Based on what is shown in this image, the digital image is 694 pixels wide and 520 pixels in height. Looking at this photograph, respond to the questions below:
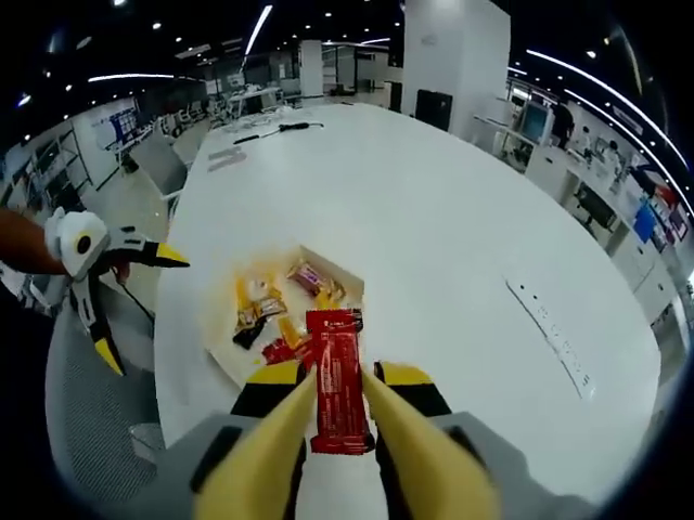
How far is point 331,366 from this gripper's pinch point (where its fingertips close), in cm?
2.3

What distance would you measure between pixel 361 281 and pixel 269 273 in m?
0.130

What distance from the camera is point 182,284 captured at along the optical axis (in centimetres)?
32.6

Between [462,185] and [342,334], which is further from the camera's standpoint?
[462,185]

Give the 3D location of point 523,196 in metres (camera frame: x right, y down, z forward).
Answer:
(0.572, -0.211, 0.539)

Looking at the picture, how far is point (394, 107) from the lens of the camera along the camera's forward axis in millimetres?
2858

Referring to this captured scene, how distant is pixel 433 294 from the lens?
1.036 ft

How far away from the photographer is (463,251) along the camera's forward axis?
0.374m

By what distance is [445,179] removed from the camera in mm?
563

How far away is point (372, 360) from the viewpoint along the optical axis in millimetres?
254

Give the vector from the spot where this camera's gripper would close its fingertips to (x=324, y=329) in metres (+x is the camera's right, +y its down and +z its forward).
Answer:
(-0.022, -0.016, 0.001)

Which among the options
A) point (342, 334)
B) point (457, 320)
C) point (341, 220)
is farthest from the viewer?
point (341, 220)

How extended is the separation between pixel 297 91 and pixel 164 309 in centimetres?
628.7

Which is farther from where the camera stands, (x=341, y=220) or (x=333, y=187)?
(x=333, y=187)

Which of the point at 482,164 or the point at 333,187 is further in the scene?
the point at 482,164

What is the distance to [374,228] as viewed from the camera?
41.5 centimetres

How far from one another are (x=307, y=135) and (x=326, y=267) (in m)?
0.732

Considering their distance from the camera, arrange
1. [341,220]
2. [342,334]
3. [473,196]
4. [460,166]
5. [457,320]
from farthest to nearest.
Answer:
[460,166], [473,196], [341,220], [457,320], [342,334]

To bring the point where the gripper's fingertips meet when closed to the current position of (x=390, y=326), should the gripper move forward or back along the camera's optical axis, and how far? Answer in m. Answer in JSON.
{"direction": "forward", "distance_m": 0.156}

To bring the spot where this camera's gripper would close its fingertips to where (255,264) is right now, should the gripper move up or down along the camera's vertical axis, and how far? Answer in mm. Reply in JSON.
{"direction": "up", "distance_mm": 52}

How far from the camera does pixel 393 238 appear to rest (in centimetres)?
39.5

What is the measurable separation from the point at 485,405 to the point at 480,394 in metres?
0.017

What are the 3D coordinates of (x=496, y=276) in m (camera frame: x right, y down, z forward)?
(0.265, 0.024, 0.334)

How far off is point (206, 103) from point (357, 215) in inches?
262.91

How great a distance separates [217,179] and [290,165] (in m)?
0.231

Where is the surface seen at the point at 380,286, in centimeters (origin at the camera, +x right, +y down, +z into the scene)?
(5.3, 3.4, 32.7)

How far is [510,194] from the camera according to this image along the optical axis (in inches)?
21.14
